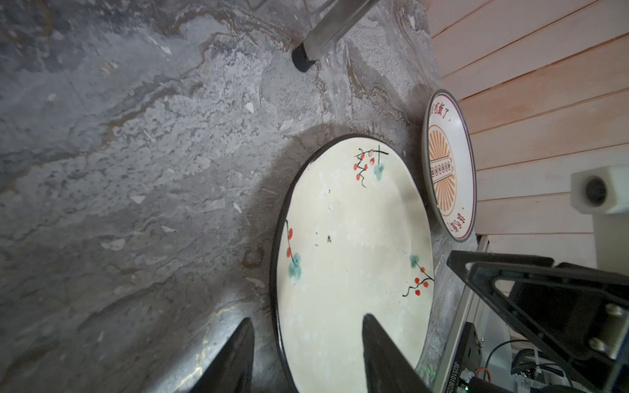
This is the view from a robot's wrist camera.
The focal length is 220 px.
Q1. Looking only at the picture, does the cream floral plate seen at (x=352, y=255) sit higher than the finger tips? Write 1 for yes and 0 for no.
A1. 1

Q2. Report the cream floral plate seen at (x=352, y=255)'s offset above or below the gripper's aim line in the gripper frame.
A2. down 2.7 cm

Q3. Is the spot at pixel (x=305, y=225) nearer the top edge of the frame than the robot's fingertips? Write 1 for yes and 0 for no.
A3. 1

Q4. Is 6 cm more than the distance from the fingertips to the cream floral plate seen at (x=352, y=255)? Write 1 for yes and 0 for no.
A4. 0

